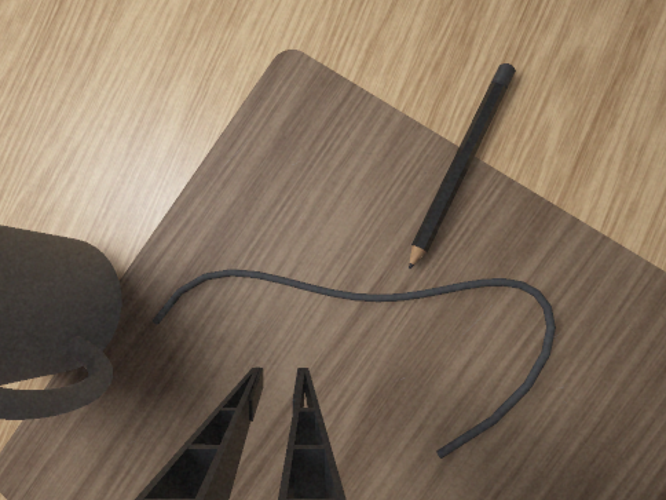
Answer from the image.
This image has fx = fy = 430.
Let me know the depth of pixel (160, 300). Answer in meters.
Depth: 0.228 meters.
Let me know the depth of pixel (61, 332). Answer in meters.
Depth: 0.193 meters.
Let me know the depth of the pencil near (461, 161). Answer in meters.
Depth: 0.204 meters.
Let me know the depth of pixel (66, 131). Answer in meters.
Depth: 0.250 meters.
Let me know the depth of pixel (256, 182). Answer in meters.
Depth: 0.227 meters.
